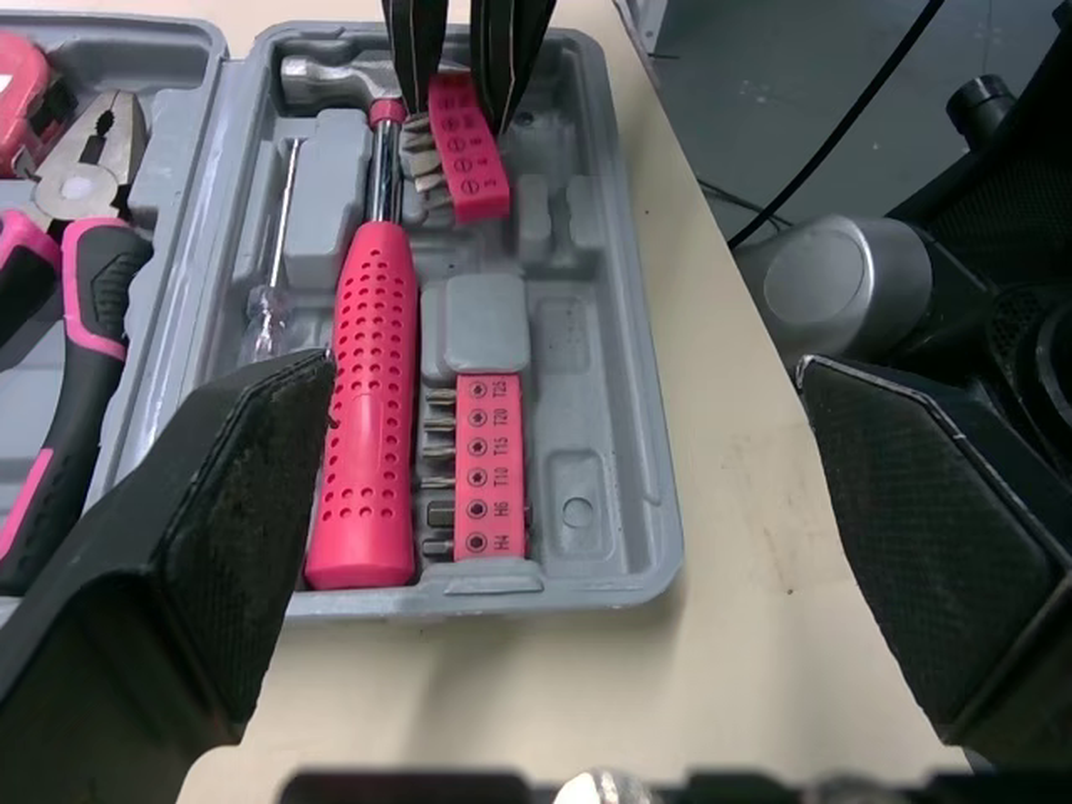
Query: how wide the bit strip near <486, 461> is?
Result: Close to 16 mm.
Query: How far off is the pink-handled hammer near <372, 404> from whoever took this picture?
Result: That's 156 mm.
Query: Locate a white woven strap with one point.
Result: I can't spot any white woven strap.
